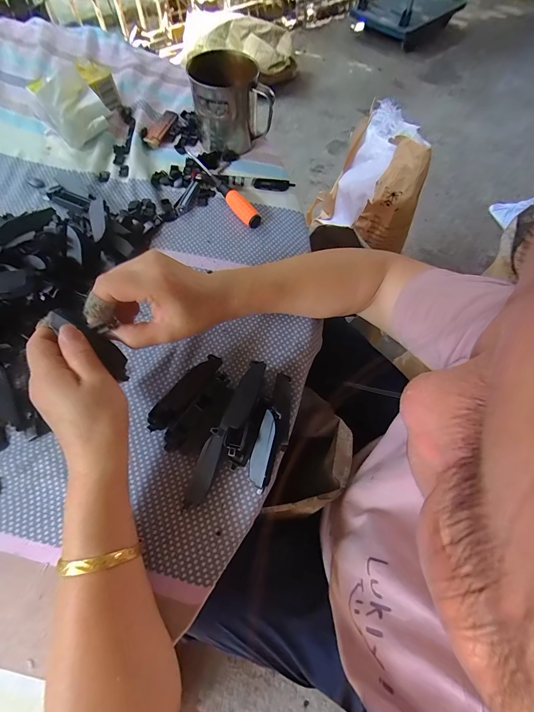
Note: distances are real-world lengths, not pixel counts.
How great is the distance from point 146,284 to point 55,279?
0.152 meters

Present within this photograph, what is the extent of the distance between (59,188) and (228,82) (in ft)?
0.891

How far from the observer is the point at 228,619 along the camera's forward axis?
0.332 m

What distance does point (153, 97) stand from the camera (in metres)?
0.488

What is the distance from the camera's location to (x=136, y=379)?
1.031ft

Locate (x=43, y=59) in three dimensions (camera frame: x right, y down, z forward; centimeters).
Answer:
(-39.6, -52.7, 53.4)

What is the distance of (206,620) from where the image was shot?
0.326 m

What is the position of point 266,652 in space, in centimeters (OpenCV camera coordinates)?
(-0.1, 33.3, 34.7)

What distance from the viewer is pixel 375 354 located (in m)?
0.514

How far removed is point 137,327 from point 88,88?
1.447 feet

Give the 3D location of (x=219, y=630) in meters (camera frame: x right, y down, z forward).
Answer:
(-0.050, 0.294, 0.330)

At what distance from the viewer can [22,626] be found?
23.7 centimetres

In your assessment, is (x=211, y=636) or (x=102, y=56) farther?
(x=102, y=56)

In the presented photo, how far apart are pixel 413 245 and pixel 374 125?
61.9 cm

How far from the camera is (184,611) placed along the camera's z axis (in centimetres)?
24.8

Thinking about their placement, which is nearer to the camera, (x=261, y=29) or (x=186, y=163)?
(x=186, y=163)

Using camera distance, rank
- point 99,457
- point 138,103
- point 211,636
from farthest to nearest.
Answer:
point 138,103, point 211,636, point 99,457

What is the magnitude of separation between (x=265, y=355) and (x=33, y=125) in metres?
0.526

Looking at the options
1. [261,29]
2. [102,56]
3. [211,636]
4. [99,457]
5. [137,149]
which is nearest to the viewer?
[99,457]

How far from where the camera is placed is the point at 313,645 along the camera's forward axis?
35.2 cm

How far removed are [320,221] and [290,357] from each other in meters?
0.980

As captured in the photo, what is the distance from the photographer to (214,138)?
44.0 cm

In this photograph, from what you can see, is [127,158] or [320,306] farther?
[127,158]
